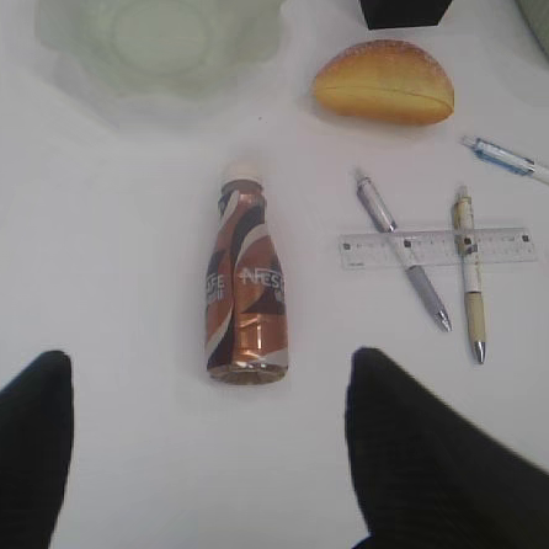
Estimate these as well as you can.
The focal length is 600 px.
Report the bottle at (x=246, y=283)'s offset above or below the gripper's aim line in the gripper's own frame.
0.11 meters down
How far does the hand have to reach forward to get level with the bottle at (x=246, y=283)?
roughly 0.27 meters
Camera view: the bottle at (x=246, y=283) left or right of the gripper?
right
